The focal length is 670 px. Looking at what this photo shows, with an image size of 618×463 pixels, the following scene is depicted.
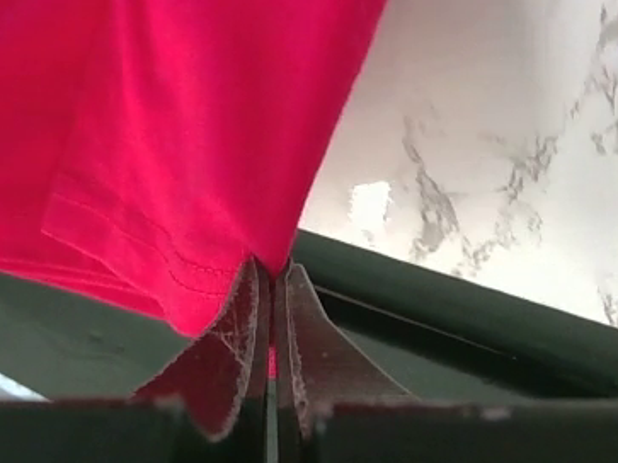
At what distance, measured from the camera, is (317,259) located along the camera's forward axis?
266 millimetres

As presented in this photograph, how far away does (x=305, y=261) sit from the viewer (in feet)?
0.89

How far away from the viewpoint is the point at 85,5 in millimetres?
228

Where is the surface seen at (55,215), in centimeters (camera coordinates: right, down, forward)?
(-8.7, -0.6, 22.5)

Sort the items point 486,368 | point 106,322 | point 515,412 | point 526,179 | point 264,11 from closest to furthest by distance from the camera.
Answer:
point 515,412
point 264,11
point 526,179
point 486,368
point 106,322

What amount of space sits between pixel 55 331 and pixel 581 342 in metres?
0.26

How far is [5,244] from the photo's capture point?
0.23 meters

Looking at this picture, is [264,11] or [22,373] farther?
[22,373]

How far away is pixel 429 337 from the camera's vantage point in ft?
0.84

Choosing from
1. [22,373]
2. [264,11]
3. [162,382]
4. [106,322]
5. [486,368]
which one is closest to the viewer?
[162,382]

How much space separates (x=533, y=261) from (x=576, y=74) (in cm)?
6.3

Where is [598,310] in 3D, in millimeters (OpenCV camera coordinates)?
(94, 25, 221)

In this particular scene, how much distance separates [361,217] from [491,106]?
0.206 ft

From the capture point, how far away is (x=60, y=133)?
0.756ft

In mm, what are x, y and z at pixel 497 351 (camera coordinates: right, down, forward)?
(68, 43, 246)

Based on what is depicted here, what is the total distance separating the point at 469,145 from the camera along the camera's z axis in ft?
0.72

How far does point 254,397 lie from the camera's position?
7.9cm

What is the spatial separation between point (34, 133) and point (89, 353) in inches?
5.90

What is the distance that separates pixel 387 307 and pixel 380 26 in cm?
10.6

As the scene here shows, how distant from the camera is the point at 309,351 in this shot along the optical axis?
0.09 m

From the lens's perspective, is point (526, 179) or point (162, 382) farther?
point (526, 179)

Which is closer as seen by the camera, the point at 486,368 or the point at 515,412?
the point at 515,412

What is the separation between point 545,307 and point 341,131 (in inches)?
3.63
